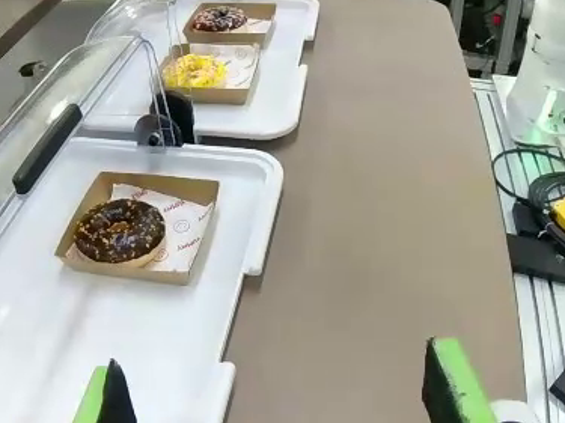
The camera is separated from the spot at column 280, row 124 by 26.4 inches.
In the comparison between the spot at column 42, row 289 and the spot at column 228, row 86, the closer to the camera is the spot at column 42, row 289.
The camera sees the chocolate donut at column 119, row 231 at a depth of 20.7 inches.
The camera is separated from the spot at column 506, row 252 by 21.8 inches.
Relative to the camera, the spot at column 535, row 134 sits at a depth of 36.8 inches.
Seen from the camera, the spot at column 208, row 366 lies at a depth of 17.5 inches.
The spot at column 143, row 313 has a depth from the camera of 19.2 inches.
